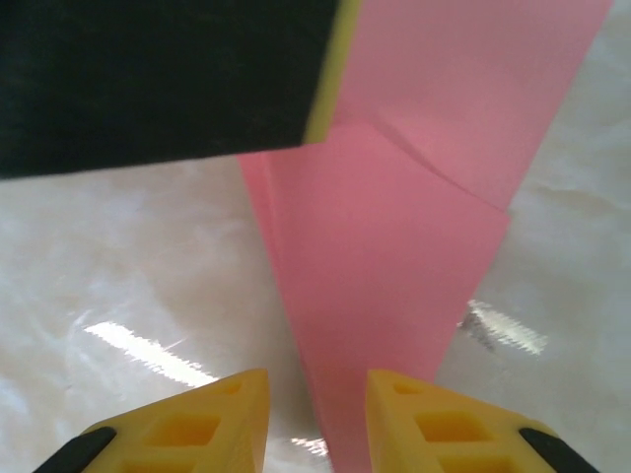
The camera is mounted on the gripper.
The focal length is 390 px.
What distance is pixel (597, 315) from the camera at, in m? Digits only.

0.108

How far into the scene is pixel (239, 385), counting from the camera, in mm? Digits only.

80

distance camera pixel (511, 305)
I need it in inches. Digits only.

4.3

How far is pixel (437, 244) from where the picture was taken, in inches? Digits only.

4.2

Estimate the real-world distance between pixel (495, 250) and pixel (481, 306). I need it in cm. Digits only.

1.6

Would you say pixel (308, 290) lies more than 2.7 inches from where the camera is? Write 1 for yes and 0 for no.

1

